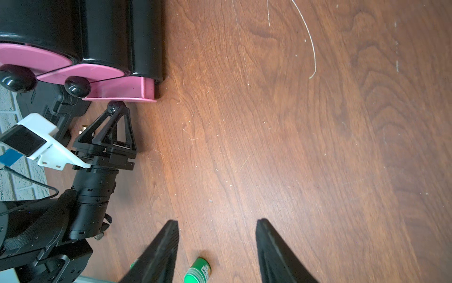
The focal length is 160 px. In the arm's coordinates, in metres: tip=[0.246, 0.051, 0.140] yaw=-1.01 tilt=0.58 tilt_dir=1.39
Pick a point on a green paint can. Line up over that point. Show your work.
Green paint can: pixel (198, 273)
Going straight down, the gripper lands at: (262, 172)
Error right in the picture: about -0.090 m
Error up in the picture: about -0.157 m
Picture right, in the arm's axes = (cos(yaw), sin(yaw)) = (cos(-1.01), sin(-1.01)) = (0.532, -0.847)
Picture up, in the arm's axes = (-sin(yaw), cos(yaw)) = (0.847, 0.532)
Move = error right * picture right + error up * picture up = -0.090 * (0.532, -0.847) + (-0.157) * (0.847, 0.532) = (-0.181, -0.007) m
Target = tip + move = (0.246, 0.051) + (-0.181, -0.007) = (0.065, 0.044) m
Length of the move = sqrt((-0.181)^2 + (-0.007)^2) = 0.181 m
Lined up before moving (within 0.02 m)? 0.181 >= 0.02, so no
